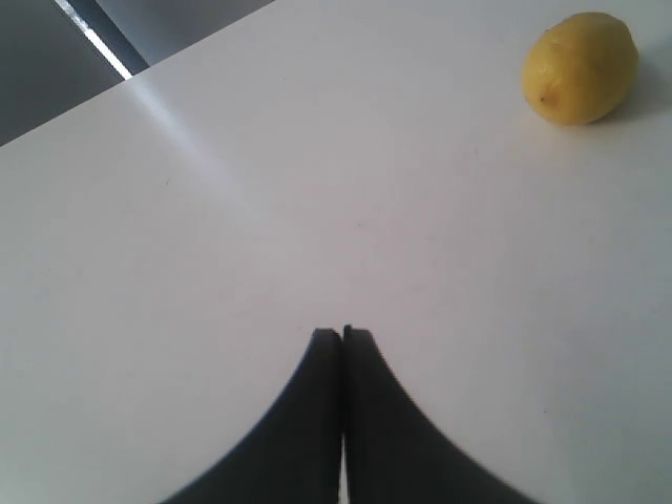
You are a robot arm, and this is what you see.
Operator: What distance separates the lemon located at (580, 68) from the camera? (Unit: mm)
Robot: ~267 millimeters
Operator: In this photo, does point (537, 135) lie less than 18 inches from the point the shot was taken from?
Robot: Yes
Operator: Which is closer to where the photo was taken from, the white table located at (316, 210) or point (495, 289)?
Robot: Point (495, 289)
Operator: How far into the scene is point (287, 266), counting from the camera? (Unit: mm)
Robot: ~336 millimeters
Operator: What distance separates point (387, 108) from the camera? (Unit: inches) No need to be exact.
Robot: ~16 inches
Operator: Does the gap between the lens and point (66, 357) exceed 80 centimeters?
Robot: No
